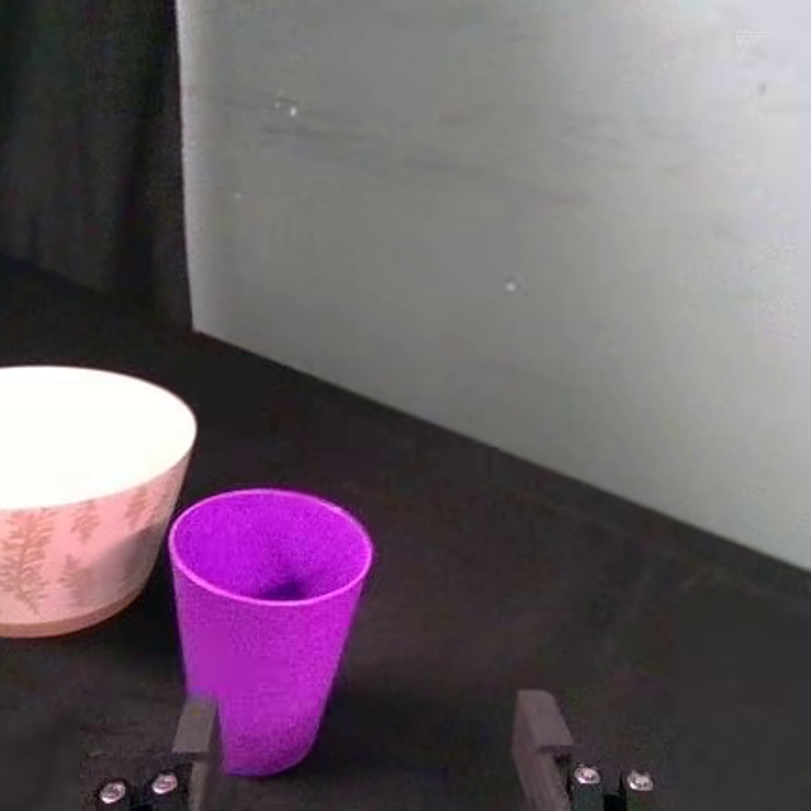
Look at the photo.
End to end, the cup located at (271, 563) spans about 4 in.
Measured across, the cup located at (271, 563) comes to 2 in.
In camera coordinates, the cup located at (271, 563) has a depth of 11 in.
Measured point to point, the cup located at (271, 563) and the white bowl located at (23, 485) are 6 in apart.
